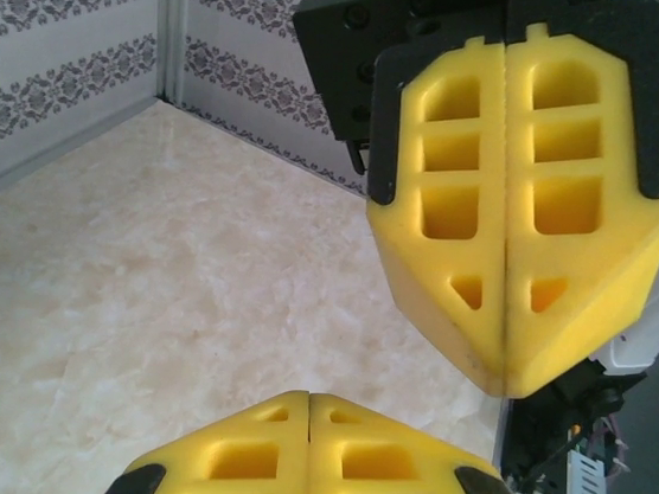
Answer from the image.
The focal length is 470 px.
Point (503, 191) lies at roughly 82 mm from the camera.
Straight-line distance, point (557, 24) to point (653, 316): 422 mm.
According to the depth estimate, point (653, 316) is 420 mm from the camera.
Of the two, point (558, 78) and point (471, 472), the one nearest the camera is point (471, 472).
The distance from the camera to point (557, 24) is 90 mm.
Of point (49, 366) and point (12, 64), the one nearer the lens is point (49, 366).
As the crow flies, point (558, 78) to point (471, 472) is 71 mm.
